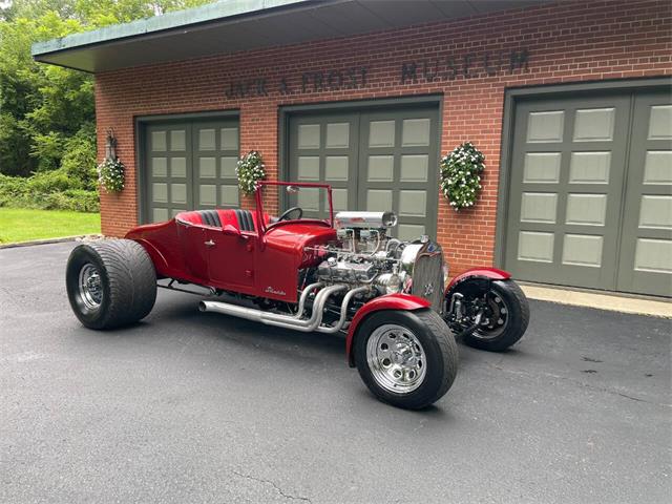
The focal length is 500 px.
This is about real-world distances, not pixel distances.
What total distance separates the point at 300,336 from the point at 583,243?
4.21m

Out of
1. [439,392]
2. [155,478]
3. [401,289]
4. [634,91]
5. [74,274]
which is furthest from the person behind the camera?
[634,91]

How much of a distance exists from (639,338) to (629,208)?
2.13m

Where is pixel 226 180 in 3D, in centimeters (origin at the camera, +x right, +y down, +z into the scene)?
(-217, -142, 980)

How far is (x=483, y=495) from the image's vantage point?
7.98 ft

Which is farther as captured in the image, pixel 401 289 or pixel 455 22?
pixel 455 22

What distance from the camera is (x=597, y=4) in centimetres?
614

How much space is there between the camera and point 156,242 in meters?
5.36

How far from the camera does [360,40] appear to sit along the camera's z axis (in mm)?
7816

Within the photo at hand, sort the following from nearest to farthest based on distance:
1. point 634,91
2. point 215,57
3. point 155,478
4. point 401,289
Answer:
1. point 155,478
2. point 401,289
3. point 634,91
4. point 215,57

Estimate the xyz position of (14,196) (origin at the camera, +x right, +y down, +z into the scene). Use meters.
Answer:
(-14.30, -2.45, 22.00)

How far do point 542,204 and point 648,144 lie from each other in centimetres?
143

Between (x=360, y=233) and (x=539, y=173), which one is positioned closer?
(x=360, y=233)

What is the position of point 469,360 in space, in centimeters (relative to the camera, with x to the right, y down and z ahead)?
(117, 95, 432)

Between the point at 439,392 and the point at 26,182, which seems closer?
the point at 439,392

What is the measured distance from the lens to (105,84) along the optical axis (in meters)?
11.0

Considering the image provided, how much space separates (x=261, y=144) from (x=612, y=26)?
5.62 m

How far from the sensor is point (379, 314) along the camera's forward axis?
3463 mm

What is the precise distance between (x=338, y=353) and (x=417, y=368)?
1.25 meters

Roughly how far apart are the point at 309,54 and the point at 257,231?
16.0 feet

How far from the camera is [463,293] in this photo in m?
4.57

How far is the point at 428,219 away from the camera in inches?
307

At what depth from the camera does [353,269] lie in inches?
165
